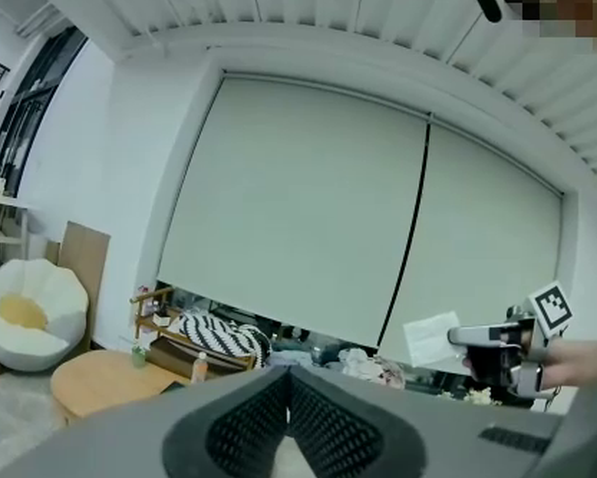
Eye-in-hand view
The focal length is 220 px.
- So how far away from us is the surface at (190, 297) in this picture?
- 1.95 metres
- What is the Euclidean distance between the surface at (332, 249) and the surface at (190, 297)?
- 1.48 metres
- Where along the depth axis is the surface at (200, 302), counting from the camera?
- 2.04 metres
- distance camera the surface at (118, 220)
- 1.34 metres
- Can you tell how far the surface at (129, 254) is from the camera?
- 1.31 metres
